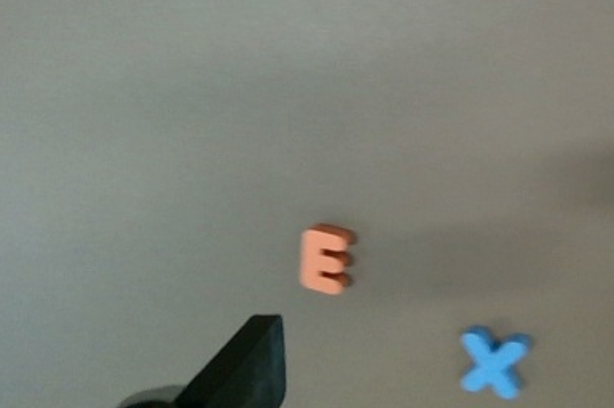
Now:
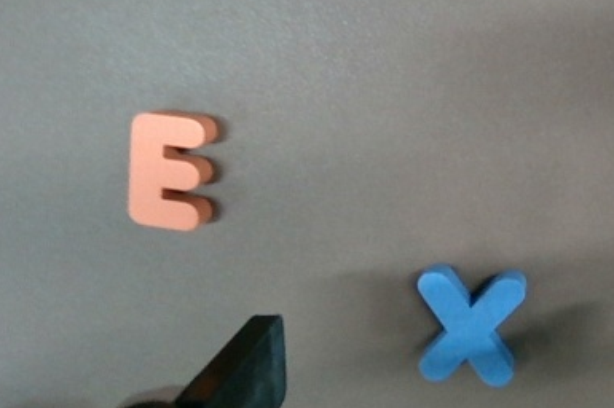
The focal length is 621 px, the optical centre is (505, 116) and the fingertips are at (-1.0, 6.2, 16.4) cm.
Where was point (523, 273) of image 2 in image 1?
[529, 336]
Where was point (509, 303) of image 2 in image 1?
[515, 355]
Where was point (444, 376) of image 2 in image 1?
[475, 389]
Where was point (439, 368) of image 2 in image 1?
[472, 385]
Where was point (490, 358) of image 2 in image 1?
[503, 382]
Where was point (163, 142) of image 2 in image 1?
[320, 247]
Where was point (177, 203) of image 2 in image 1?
[328, 279]
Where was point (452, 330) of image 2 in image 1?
[480, 365]
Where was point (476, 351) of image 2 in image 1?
[495, 378]
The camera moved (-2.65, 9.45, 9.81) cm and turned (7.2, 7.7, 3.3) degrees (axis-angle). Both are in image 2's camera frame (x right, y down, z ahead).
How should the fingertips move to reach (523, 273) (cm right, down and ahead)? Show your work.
Match in image 1: (529, 336)
Lens distortion: small
Without the rotation = (529, 336) rotated by (-7.2, -7.7, -3.3) degrees = (460, 430)
Disparity in y = 430 - 273 = 157 px
Pixels from centre = 430 - 116 = 314 px
Depth = (focal length * move down - pixels from centre * move ahead) / disparity = (621 * 9.45 - 314 * 9.81) / 157 = (5868.45 - 3080.34) / 157 = 2788.11 / 157 = 17.8 cm
Right of the camera = (x - centre x) * depth / focal length = (523 - 505) * 17.8 / 621 = 0.5 cm
Down from the camera = (y - centre y) * depth / focal length = (273 - 116) * 17.8 / 621 = 4.5 cm
Offset = (right, down, depth) - fingertips = (0.5, 4.5, 17.8) - (-1.0, 6.2, 16.4) = (1.5, -1.7, 1.4) cm
Between the fingers? no
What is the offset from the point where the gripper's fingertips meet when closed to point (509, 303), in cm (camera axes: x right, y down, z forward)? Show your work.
Match in image 1: (515, 355)
Lens distortion: small
Without the rotation = (515, 355) rotated by (-7.2, -7.7, -3.3) degrees = (446, 453)
Disparity in y = 453 - 303 = 150 px
Pixels from centre = 453 - 116 = 337 px
Depth = (focal length * move down - pixels from centre * move ahead) / disparity = (621 * 9.45 - 337 * 9.81) / 150 = (5868.45 - 3305.97) / 150 = 2562.48 / 150 = 17.1 cm
Right of the camera = (x - centre x) * depth / focal length = (509 - 505) * 17.1 / 621 = 0.1 cm
Down from the camera = (y - centre y) * depth / focal length = (303 - 116) * 17.1 / 621 = 5.1 cm
Offset = (right, down, depth) - fingertips = (0.1, 5.1, 17.1) - (-1.0, 6.2, 16.4) = (1.1, -1.1, 0.7) cm
Between the fingers? maybe
